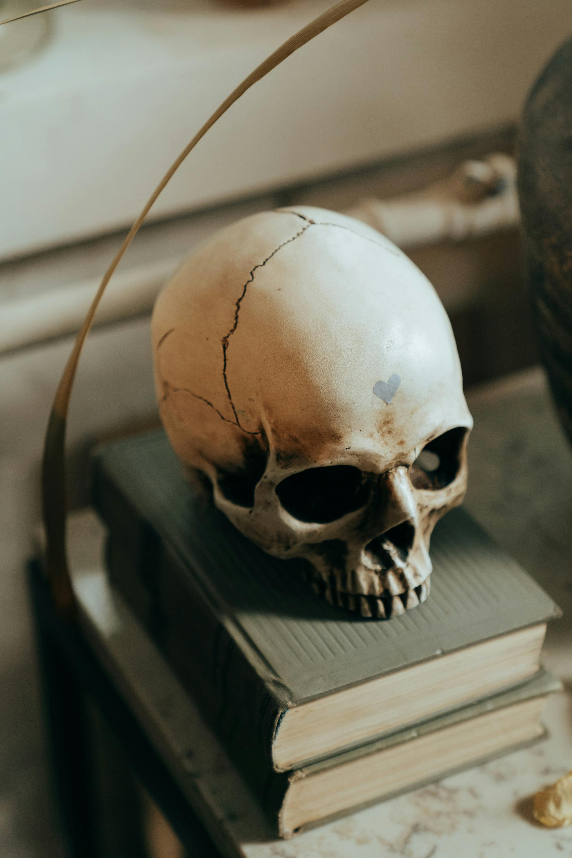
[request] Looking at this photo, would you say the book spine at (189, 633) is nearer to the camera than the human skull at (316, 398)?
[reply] no
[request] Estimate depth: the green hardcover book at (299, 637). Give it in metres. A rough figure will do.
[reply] 0.62
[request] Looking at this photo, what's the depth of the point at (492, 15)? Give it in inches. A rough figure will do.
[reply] 34
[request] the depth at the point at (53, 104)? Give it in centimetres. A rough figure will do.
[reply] 75
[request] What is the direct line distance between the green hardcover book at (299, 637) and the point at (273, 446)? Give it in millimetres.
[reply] 96
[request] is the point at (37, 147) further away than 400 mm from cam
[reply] yes
